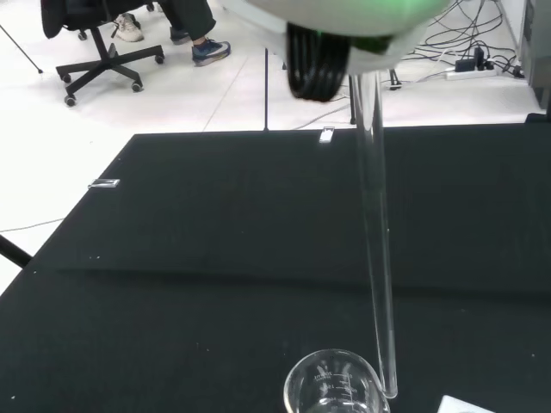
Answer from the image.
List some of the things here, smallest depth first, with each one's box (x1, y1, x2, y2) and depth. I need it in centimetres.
1. clear glass beaker: [284, 349, 390, 413]; 40.9 cm
2. white power strip: [445, 69, 498, 81]; 237.2 cm
3. blue sneaker: [192, 39, 231, 66]; 302.9 cm
4. blue sneaker: [170, 27, 191, 45]; 328.8 cm
5. beige sneaker: [115, 13, 144, 42]; 333.8 cm

